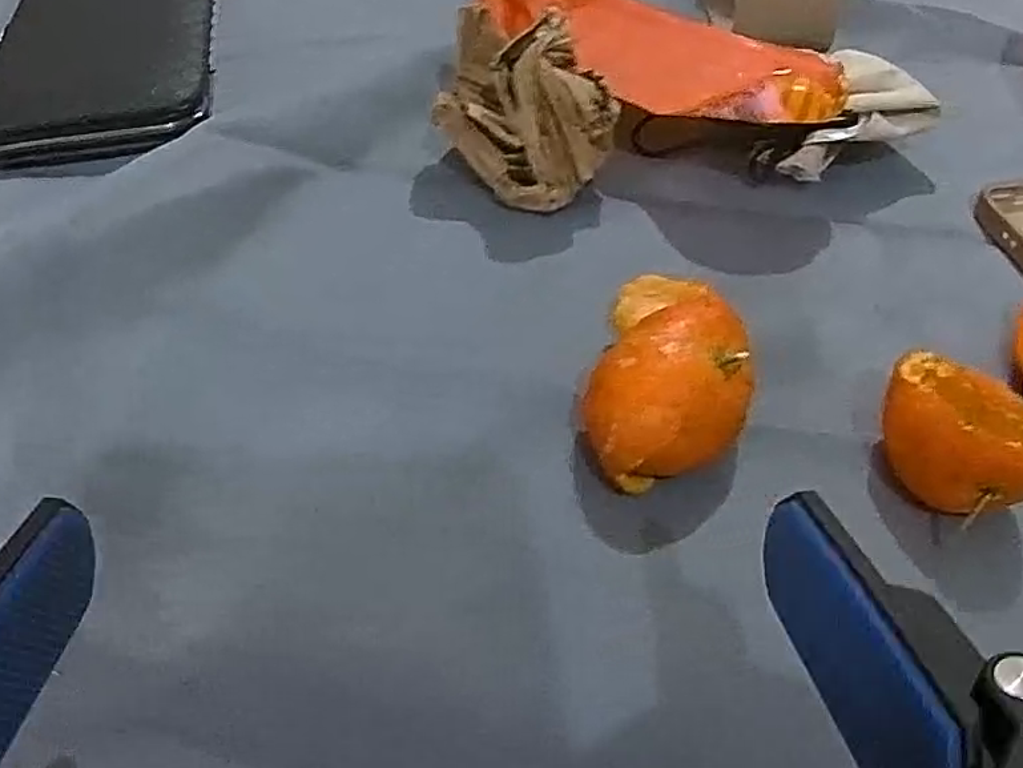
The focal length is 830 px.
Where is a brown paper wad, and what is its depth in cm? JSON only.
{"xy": [532, 108], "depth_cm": 21.3}
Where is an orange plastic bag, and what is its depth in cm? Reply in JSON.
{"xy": [636, 43], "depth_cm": 26.3}
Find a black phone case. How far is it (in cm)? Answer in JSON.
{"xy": [100, 43], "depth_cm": 26.0}
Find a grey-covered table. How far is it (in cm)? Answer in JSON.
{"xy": [290, 494], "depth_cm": 15.7}
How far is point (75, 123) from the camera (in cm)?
22.9
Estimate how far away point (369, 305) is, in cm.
19.6
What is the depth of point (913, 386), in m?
0.16
